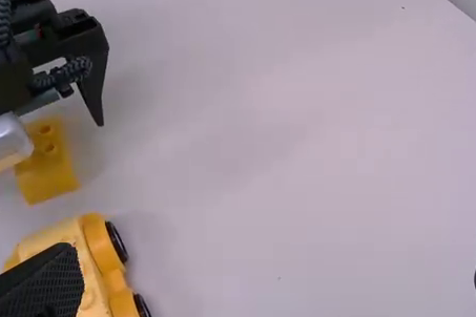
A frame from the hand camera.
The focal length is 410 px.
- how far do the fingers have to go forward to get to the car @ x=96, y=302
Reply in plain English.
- The car @ x=96, y=302 lies ahead of the gripper tips, along the gripper axis, by 7.2 centimeters.
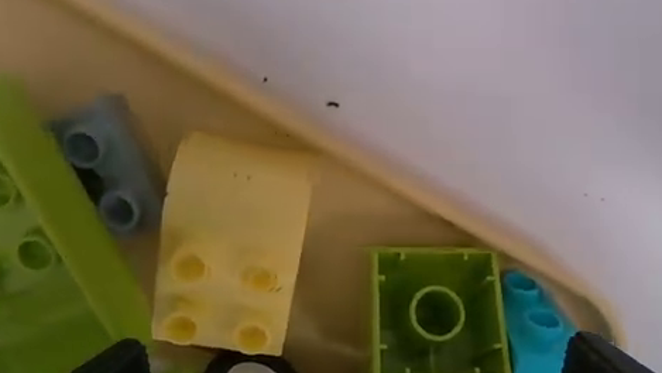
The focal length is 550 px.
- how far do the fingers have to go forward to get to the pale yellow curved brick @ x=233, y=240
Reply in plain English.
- The pale yellow curved brick @ x=233, y=240 lies ahead of the gripper tips, along the gripper axis, by 3.3 centimeters.
